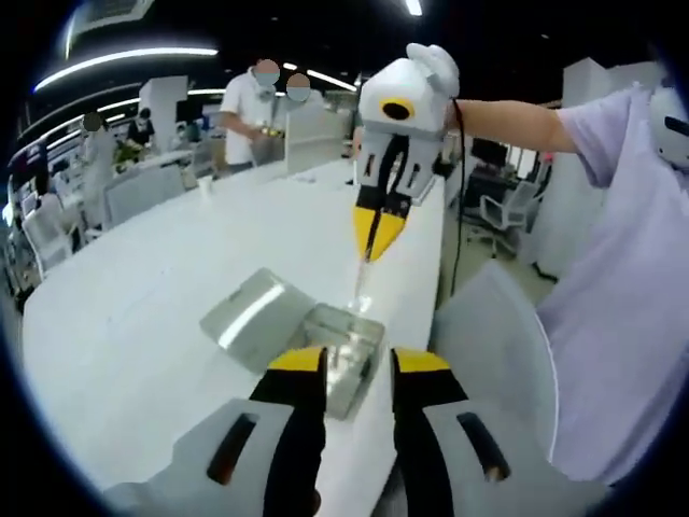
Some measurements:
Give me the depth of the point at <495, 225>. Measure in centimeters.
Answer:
210 cm
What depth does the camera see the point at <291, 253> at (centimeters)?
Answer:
57 cm
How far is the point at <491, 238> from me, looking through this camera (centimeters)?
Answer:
253 cm
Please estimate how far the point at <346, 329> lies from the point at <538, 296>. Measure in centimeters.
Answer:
224 cm
